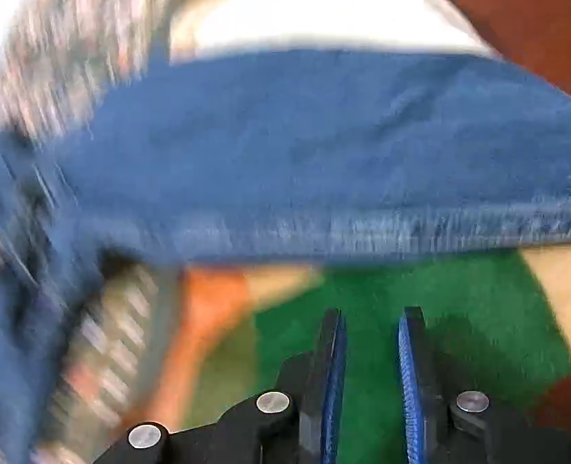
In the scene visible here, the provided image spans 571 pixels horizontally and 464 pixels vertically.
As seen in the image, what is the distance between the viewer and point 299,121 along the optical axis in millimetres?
199

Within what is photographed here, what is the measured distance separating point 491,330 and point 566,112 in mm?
106

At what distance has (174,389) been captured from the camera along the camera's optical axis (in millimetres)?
198

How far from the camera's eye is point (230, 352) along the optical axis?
191 mm

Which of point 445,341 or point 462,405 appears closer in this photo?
point 462,405

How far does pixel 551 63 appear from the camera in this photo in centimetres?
65.4

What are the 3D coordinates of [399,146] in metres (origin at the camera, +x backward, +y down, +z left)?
(-0.175, -0.037, -0.049)

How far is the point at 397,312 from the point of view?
15.3cm

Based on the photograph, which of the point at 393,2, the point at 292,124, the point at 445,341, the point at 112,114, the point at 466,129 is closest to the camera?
the point at 445,341

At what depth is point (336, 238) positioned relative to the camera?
0.17 metres

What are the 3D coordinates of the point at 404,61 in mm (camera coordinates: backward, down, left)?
(-187, -83, -56)

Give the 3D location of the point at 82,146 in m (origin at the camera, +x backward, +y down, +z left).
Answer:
(-0.292, -0.061, 0.158)

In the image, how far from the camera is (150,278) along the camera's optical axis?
239 millimetres

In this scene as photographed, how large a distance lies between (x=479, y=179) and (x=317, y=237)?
72mm

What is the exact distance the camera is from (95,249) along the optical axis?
0.24 m

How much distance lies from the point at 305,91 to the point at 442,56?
7.1 centimetres

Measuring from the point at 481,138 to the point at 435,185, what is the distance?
1.17 inches

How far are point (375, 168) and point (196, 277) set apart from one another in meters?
0.11

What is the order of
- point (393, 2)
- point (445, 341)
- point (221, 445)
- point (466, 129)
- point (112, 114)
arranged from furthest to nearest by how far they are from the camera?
1. point (112, 114)
2. point (393, 2)
3. point (466, 129)
4. point (445, 341)
5. point (221, 445)

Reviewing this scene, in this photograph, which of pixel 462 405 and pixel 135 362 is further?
pixel 135 362

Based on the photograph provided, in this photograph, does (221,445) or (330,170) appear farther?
(330,170)

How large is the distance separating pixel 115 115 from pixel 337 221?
0.610ft

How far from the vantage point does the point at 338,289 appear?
168mm
